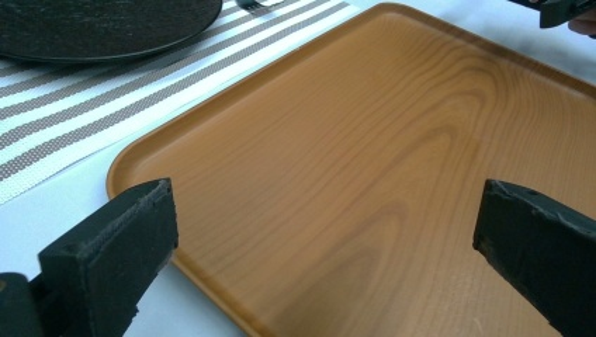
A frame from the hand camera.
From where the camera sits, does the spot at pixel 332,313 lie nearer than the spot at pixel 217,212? Yep.
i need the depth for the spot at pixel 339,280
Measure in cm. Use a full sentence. In camera coordinates, the spot at pixel 339,280 has a depth of 15.5 centimeters.
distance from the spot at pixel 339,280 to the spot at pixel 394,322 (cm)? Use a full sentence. The Euclidean distance from the spot at pixel 339,280 to the spot at pixel 394,322 measures 3.2 centimeters.
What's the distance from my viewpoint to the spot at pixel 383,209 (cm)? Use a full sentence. The estimated depth of the spot at pixel 383,209 from the camera is 18.6 centimeters.
